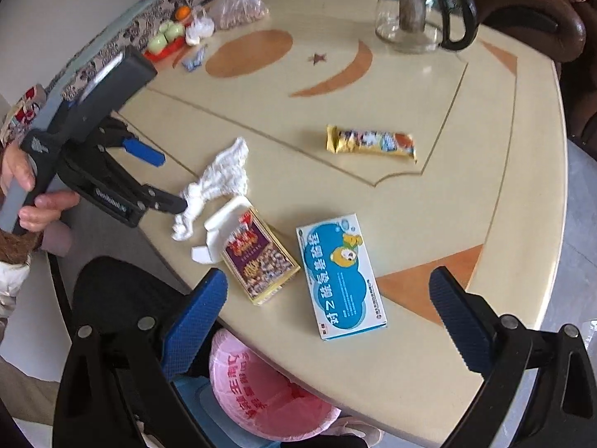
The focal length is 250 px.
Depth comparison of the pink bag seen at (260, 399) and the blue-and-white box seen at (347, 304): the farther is the pink bag.
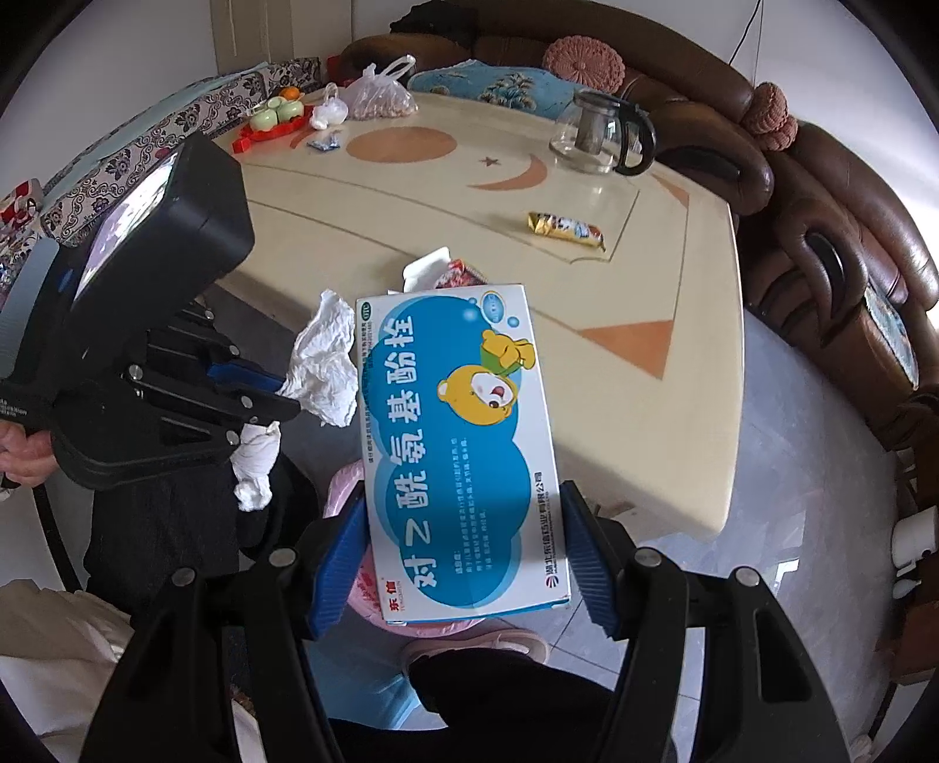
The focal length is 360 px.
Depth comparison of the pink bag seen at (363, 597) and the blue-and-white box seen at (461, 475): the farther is the pink bag.
